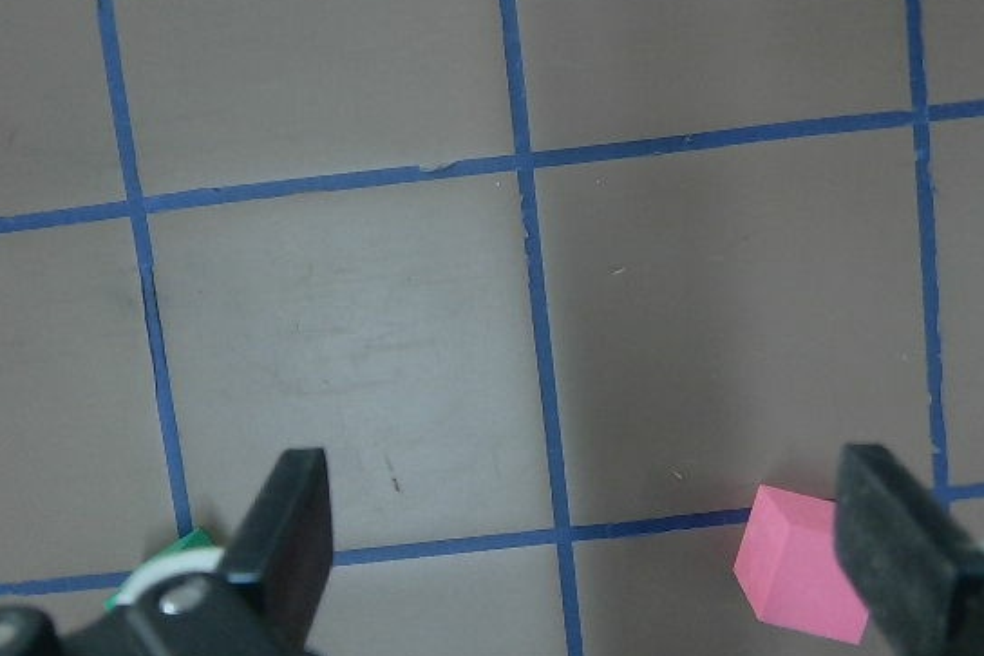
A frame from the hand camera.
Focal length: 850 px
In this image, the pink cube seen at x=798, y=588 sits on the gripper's right.
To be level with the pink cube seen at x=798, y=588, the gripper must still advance 0.278 m.
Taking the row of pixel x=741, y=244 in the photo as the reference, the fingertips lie below it.
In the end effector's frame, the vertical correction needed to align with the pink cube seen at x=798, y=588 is 0.206 m down.
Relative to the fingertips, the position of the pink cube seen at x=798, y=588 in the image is lower.
